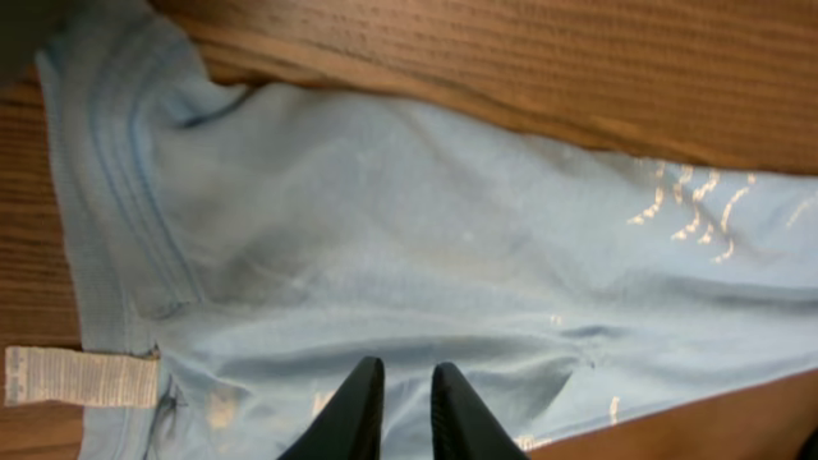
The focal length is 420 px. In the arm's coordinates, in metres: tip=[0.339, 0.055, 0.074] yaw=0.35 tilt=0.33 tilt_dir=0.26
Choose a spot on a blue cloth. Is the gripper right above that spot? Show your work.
Blue cloth: at (311, 229)
Going straight down, the gripper lands at: (340, 221)
Gap right in the picture: about -0.012 m
Gap up in the picture: about -0.001 m
Picture right, in the arm's axes = (cos(yaw), sin(yaw)) = (cos(0.35), sin(0.35)) = (0.939, 0.343)
Picture up, in the arm's axes = (-sin(yaw), cos(yaw)) = (-0.343, 0.939)
Move = gap right * picture right + gap up * picture up = -0.012 * (0.939, 0.343) + (-0.001) * (-0.343, 0.939) = (-0.011, -0.005) m
New position = tip + move = (0.339, 0.055) + (-0.011, -0.005) = (0.328, 0.050) m
Length of the move = sqrt((-0.011)^2 + (-0.005)^2) = 0.012 m
Lined up (within 0.02 m)? 0.012 < 0.02, so yes
